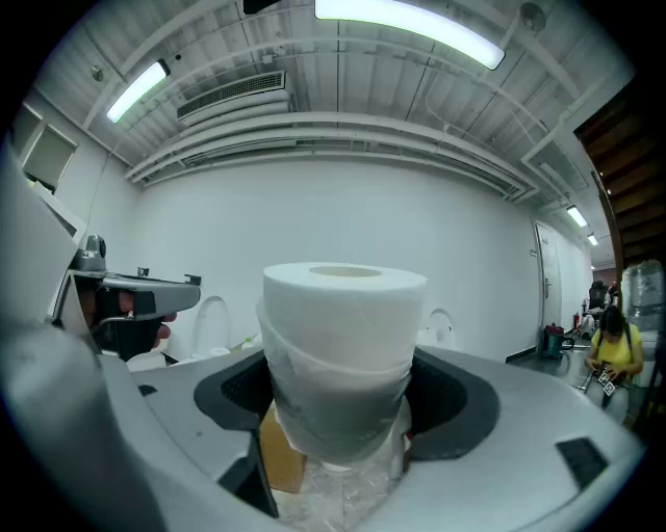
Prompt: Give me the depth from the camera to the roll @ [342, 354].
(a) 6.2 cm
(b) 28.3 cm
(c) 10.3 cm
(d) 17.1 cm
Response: (a) 6.2 cm

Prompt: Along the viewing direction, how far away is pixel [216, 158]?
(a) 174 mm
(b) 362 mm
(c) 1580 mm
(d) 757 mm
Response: (c) 1580 mm

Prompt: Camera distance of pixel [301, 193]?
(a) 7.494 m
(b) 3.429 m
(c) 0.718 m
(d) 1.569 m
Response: (d) 1.569 m

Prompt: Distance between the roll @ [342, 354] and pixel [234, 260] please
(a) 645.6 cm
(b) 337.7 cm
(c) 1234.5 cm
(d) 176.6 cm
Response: (d) 176.6 cm

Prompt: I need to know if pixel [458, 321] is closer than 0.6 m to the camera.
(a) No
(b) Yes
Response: (a) No

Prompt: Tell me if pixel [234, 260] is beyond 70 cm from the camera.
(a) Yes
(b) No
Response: (a) Yes

